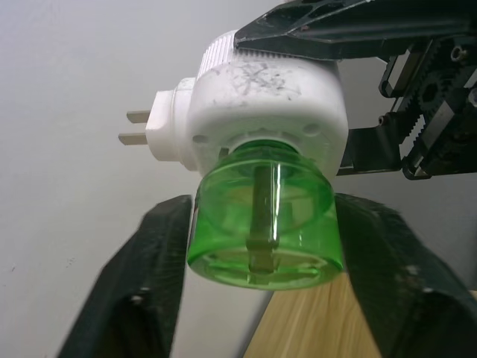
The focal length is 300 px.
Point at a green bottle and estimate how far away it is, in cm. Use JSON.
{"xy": [264, 233], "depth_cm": 7.3}
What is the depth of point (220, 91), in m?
0.081
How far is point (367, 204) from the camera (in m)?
0.080
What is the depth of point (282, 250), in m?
0.072
